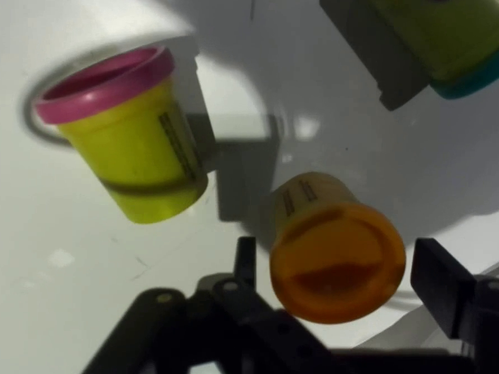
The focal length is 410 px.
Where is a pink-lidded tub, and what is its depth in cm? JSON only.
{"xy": [134, 150], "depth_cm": 14.0}
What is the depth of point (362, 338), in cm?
23.8
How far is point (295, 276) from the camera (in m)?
0.155
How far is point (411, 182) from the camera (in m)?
0.198
